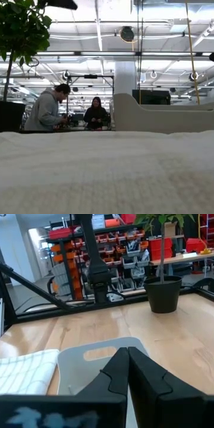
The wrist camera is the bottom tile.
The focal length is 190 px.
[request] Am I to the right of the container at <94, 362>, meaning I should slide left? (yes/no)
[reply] yes
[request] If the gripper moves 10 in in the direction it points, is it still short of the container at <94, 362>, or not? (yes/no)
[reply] no
